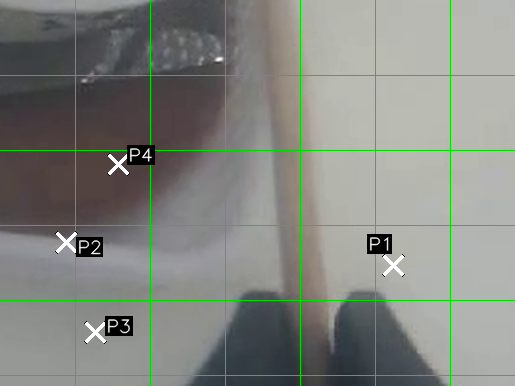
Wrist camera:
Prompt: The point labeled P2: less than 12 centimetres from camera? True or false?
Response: false

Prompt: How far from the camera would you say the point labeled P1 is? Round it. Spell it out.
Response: thirty centimetres

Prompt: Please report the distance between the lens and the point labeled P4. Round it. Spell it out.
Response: twenty-seven centimetres

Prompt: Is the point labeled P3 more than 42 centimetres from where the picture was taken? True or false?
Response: false

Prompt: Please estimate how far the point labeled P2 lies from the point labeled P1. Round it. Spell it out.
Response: ten centimetres

